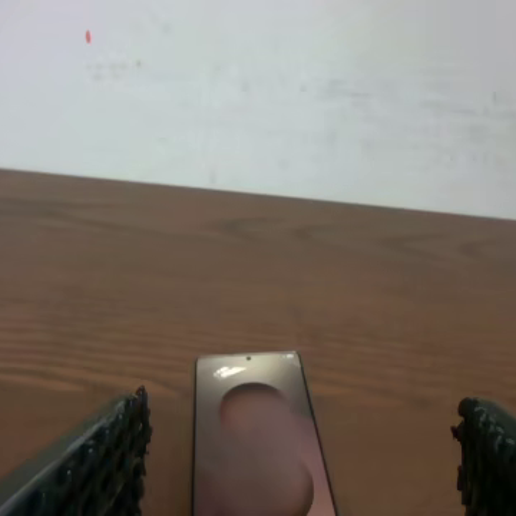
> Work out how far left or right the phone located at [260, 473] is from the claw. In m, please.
0.031 m left
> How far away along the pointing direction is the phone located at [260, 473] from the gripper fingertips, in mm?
112 mm
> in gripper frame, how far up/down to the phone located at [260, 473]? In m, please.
0.153 m down
